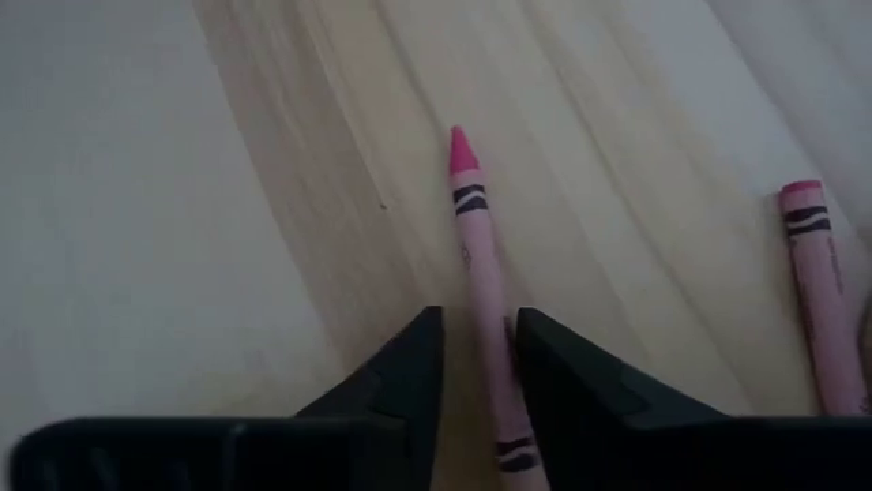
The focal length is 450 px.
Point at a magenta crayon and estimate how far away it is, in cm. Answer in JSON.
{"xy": [831, 332], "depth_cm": 10.9}
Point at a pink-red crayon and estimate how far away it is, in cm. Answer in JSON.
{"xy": [519, 463], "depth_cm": 10.1}
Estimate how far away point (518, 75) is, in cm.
12.3
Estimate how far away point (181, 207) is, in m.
0.111
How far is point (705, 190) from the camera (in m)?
0.119
